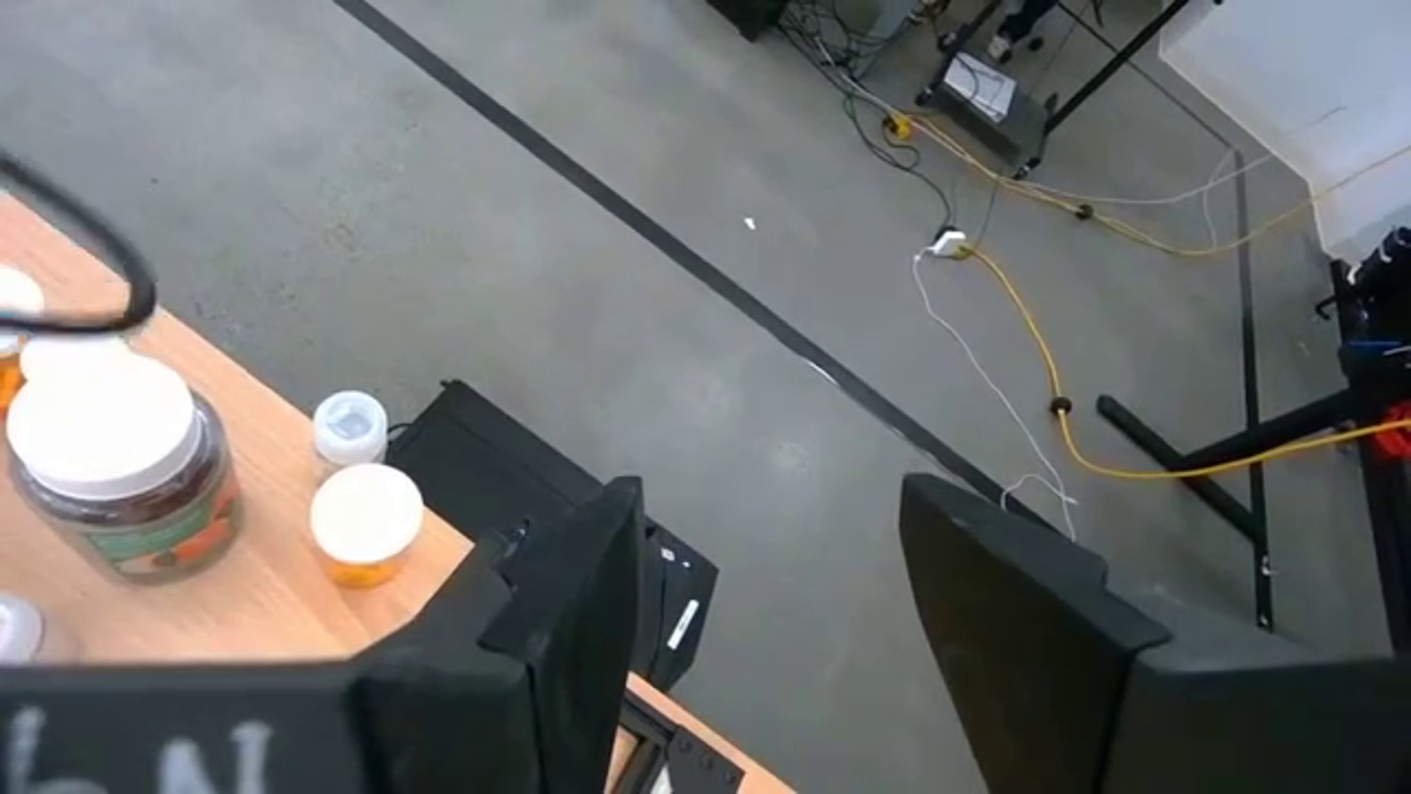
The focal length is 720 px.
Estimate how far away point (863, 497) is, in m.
1.900
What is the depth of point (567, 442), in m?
1.611
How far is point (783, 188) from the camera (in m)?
2.352
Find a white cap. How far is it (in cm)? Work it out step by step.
Position in the image: (364, 514)
Edge pixels: (367, 464), (367, 563)
Size in the image = 563 - 464 = 99 px
Actual size ≈ 4.4 cm
Depth = focal length * actual size / size in the image = 720 * 4.4 / 99 = 32.0 cm
